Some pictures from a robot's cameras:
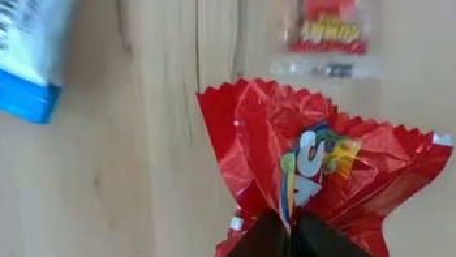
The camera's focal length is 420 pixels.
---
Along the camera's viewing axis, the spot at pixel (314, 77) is 15.3 cm out.
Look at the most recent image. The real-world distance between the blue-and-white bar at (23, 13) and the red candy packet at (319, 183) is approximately 9.5 cm.
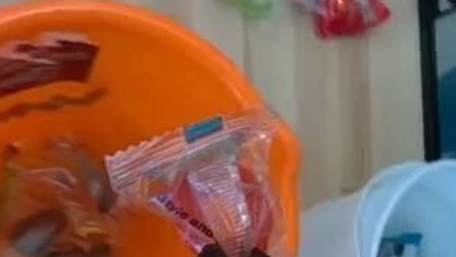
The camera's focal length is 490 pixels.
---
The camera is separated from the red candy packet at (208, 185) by 10.5 cm.
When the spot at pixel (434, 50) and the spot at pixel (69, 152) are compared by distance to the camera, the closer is the spot at pixel (69, 152).
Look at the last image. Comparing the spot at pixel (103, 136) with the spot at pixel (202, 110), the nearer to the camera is the spot at pixel (202, 110).
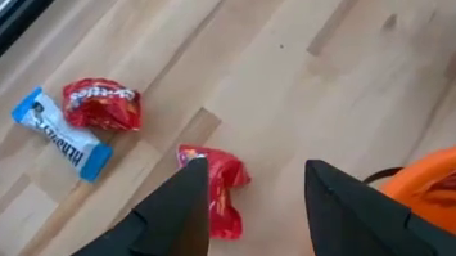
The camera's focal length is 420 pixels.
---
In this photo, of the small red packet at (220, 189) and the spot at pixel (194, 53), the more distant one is the spot at pixel (194, 53).
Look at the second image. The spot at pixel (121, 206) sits 29.1 cm from the camera.
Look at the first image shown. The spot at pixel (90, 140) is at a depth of 14.6 cm.
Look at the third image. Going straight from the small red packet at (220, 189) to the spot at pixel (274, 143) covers 6.6 cm.
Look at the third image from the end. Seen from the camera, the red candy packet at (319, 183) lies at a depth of 10.3 cm.
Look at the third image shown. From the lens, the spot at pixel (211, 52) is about 37.3 cm away.
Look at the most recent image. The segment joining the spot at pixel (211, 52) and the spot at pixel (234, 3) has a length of 5.4 cm.
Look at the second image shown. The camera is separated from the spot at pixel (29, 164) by 26.7 cm.
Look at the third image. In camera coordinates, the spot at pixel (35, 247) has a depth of 33.4 cm.
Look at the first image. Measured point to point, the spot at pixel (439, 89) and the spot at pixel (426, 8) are 3.1 cm apart.
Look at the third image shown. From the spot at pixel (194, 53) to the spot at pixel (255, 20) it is 6.4 cm.
